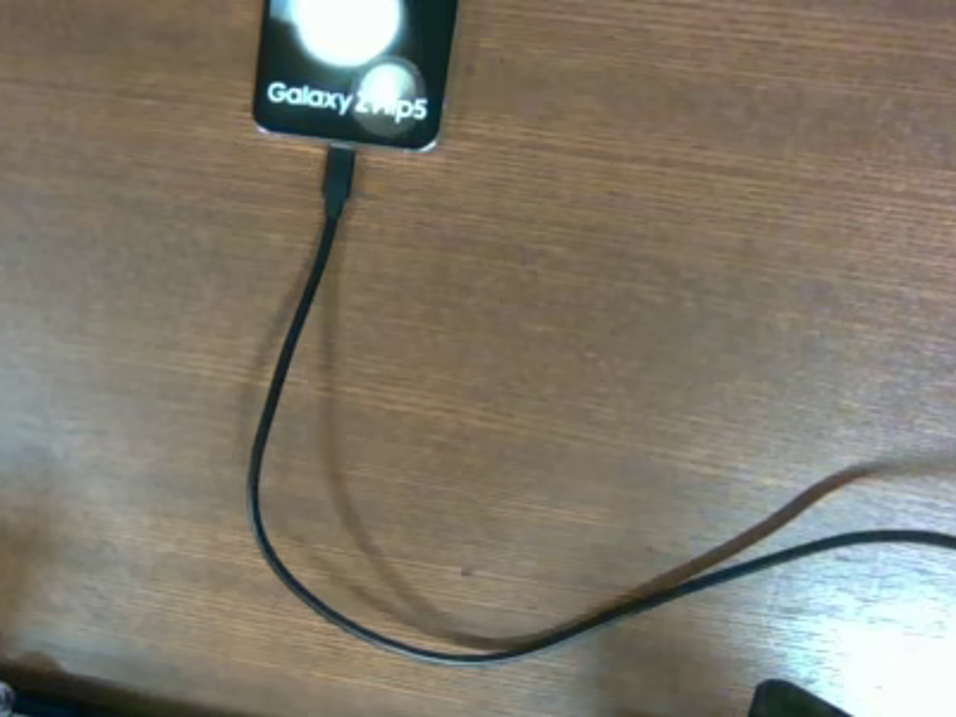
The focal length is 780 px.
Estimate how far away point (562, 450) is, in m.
0.300
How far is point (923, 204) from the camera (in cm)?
26.8
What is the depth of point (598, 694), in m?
0.314
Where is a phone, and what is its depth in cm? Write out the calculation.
Location: (350, 51)
Edges: (258, 56), (446, 77)
Size in pixels = sqrt((446 - 258)^2 + (77 - 56)^2) = 189 px
Physical size ≈ 7.1 cm
Depth = focal length * physical size / size in pixels = 780 * 7.1 / 189 = 29.3 cm
